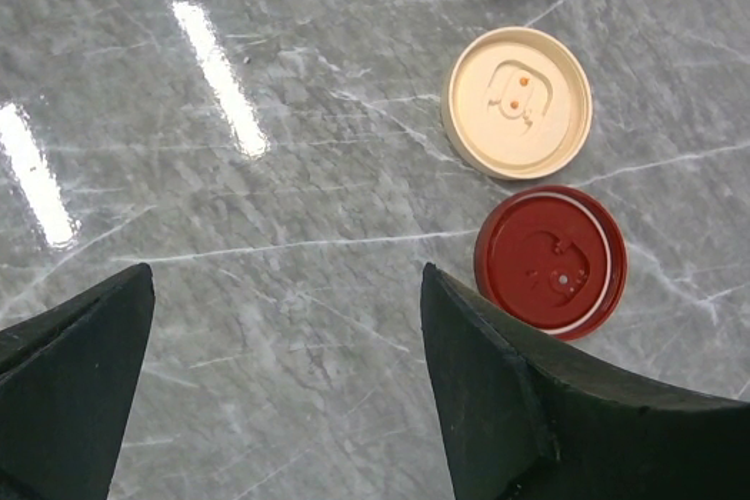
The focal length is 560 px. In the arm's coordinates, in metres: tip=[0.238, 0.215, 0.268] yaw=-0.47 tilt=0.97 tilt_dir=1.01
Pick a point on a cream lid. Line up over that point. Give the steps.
Cream lid: pixel (516, 99)
Going straight down, the gripper lands at: (251, 268)
Error right in the picture ~ 0.205 m
Error up in the picture ~ 0.131 m
Picture right, in the arm's axes = (cos(yaw), sin(yaw)) = (cos(-0.47), sin(-0.47)) = (0.892, -0.453)
Picture up, in the arm's axes = (-sin(yaw), cos(yaw)) = (0.453, 0.892)
Move = error right * picture right + error up * picture up = 0.205 * (0.892, -0.453) + 0.131 * (0.453, 0.892) = (0.242, 0.024) m
New position = tip + move = (0.238, 0.215) + (0.242, 0.024) = (0.480, 0.239) m
Length of the move = sqrt(0.242**2 + 0.024**2) = 0.243 m
Lined up before moving (within 0.02 m)? 0.243 >= 0.02, so no
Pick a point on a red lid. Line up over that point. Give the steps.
Red lid: pixel (552, 249)
Going straight down, the gripper lands at: (251, 268)
Error right in the picture ~ 0.232 m
Error up in the picture ~ 0.015 m
Picture right, in the arm's axes = (cos(yaw), sin(yaw)) = (cos(-0.47), sin(-0.47)) = (0.892, -0.453)
Picture up, in the arm's axes = (-sin(yaw), cos(yaw)) = (0.453, 0.892)
Move = error right * picture right + error up * picture up = 0.232 * (0.892, -0.453) + 0.015 * (0.453, 0.892) = (0.214, -0.092) m
New position = tip + move = (0.238, 0.215) + (0.214, -0.092) = (0.452, 0.123) m
Length of the move = sqrt(0.214**2 + (-0.092)**2) = 0.233 m
Lined up before moving (within 0.02 m)? 0.233 >= 0.02, so no
